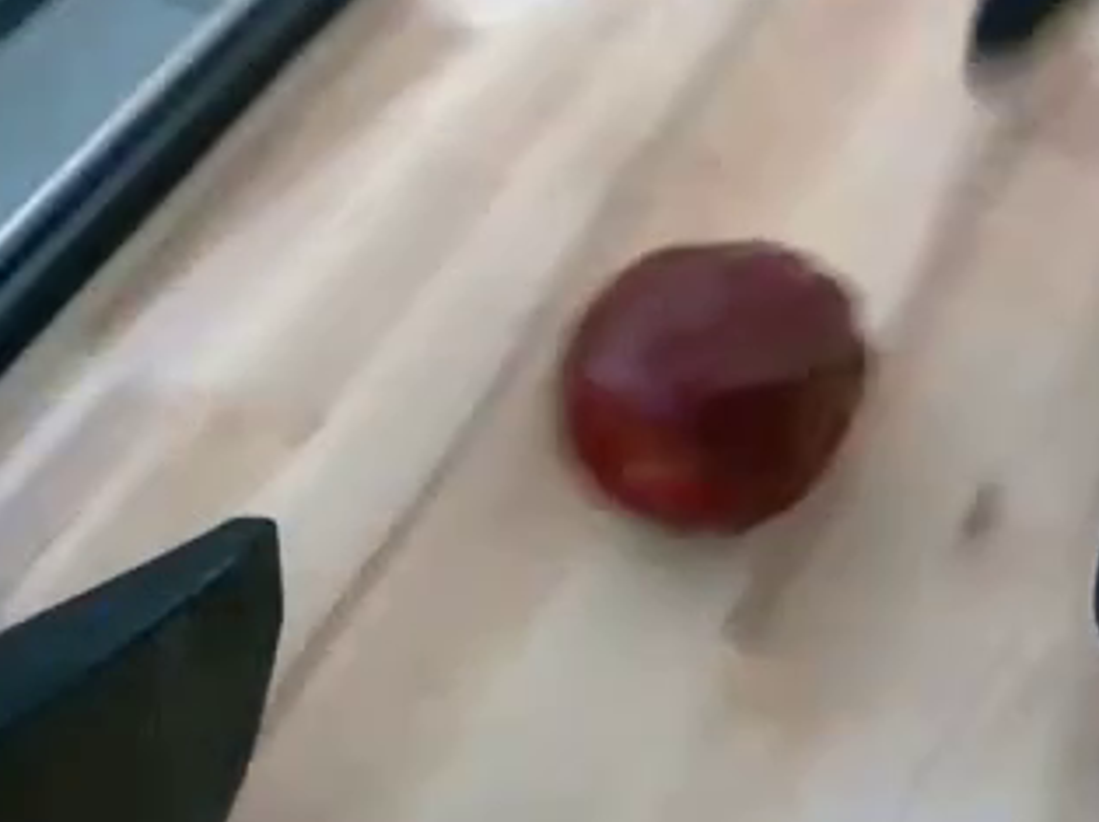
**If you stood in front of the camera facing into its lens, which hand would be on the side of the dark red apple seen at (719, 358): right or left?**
left

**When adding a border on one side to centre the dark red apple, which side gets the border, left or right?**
right

